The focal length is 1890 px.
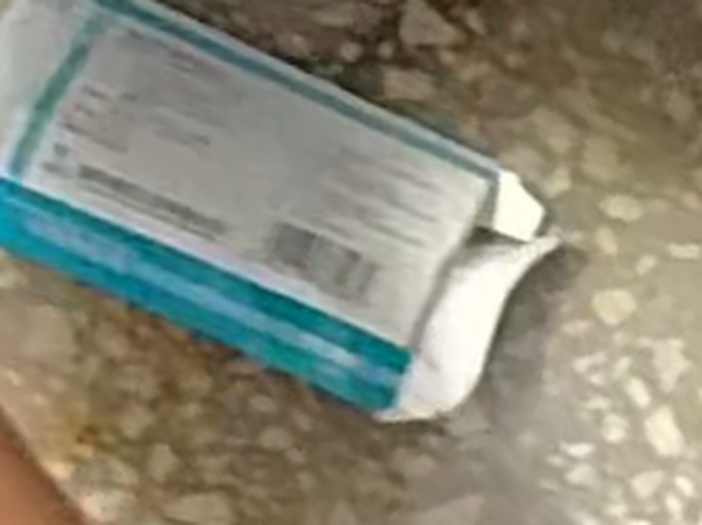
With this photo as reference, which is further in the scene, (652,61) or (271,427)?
(652,61)

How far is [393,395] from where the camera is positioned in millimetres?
445

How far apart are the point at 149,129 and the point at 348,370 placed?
78 mm

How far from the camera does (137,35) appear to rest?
48.5cm

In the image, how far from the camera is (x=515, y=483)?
1.505ft

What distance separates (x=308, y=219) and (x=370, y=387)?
0.044m

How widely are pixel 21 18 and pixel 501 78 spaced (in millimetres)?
126

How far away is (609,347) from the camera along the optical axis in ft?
1.549

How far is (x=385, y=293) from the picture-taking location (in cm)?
45.0

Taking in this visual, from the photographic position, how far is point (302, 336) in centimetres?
44.9

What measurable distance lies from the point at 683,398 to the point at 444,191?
78mm

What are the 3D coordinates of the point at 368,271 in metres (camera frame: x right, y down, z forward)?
(0.004, 0.002, 0.452)

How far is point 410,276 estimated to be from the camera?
0.454 m

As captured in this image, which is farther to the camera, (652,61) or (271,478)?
(652,61)

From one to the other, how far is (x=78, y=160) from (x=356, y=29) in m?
0.087

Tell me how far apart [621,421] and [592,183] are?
0.065 m

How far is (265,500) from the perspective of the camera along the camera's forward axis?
0.451 metres

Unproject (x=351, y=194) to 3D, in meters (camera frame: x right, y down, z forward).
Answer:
(0.000, -0.017, 0.464)

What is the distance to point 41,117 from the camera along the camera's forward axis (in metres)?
0.466

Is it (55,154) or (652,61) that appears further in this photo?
(652,61)

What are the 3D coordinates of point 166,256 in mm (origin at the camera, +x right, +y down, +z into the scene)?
(-44, -1, 453)
